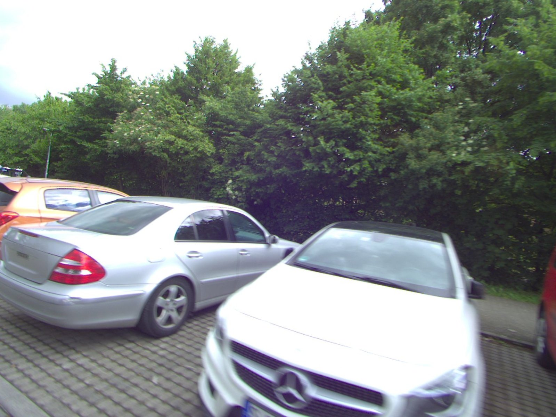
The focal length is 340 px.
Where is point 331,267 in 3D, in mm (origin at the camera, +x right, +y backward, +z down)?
(673, -4309, 713)

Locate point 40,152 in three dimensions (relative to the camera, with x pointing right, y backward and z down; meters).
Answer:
(-13.82, -19.87, -3.12)

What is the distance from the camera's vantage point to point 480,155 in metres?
8.85

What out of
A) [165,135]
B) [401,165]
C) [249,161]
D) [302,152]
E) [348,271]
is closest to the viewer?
[348,271]

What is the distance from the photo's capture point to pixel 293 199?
41.0 ft

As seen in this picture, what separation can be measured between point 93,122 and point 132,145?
2.41m

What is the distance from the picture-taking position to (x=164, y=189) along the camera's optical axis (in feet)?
55.9

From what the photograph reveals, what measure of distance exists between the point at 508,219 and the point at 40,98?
86.1 feet

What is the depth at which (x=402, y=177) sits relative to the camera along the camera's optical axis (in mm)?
9933

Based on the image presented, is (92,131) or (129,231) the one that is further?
(92,131)

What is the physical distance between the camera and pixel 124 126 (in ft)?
45.0

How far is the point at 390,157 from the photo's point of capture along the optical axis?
1004cm

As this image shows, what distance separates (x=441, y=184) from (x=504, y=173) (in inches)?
55.3

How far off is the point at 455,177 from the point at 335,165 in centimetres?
320

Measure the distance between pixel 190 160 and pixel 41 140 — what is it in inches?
444

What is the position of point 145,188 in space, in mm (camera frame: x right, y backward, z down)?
(-6591, -16991, -963)

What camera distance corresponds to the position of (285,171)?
35.9 ft

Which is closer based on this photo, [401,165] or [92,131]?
[401,165]

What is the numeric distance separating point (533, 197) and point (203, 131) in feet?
37.6

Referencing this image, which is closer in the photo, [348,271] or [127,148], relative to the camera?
[348,271]

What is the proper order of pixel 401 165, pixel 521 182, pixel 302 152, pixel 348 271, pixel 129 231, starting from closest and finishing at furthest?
pixel 129 231
pixel 348 271
pixel 521 182
pixel 401 165
pixel 302 152

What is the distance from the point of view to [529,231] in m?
9.60

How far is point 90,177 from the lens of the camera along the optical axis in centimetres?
2000
